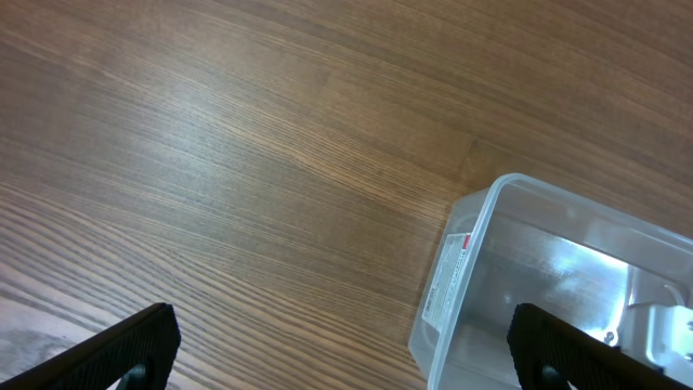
> Lateral shift needed to align the end effector with the container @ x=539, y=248?
20 centimeters right
